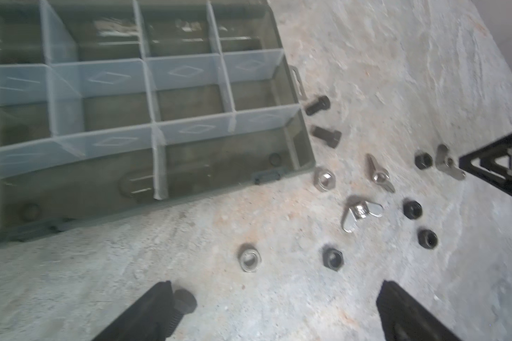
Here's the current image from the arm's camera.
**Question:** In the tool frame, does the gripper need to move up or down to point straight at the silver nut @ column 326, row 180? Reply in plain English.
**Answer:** In the end effector's frame, pointing straight at the silver nut @ column 326, row 180 requires the gripper to move down.

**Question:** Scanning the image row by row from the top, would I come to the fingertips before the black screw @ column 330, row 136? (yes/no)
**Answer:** No.

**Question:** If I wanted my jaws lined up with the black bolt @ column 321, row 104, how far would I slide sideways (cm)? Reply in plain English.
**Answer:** Something like 6.4 centimeters to the right.

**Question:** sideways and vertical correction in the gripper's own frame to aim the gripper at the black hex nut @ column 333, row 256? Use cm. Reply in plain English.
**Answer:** To center the black hex nut @ column 333, row 256 on the tool axis, the gripper moves 6.9 centimeters to the right and 13.4 centimeters down.

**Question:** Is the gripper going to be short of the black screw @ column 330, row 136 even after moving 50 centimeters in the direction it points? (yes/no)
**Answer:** No

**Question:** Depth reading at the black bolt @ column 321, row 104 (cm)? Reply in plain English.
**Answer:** Depth: 31.9 centimeters.

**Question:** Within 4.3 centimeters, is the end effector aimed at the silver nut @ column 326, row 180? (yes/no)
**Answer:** No

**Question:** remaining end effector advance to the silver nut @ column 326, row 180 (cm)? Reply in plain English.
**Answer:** I'd say 19.5 centimeters.

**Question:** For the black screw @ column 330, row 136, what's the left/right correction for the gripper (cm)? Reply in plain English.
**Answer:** 7.3 centimeters to the right to line up with the black screw @ column 330, row 136.

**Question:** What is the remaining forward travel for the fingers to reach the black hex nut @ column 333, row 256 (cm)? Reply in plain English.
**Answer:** Roughly 13.7 centimeters ahead of the tips.

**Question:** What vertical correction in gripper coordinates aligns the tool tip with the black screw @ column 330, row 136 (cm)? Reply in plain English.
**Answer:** The up/down move of the end effector in its own frame that lines it up with the black screw @ column 330, row 136 is 2.7 centimeters down.

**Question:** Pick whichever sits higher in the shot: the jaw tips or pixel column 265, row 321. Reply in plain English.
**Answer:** The jaw tips are higher in the shot.

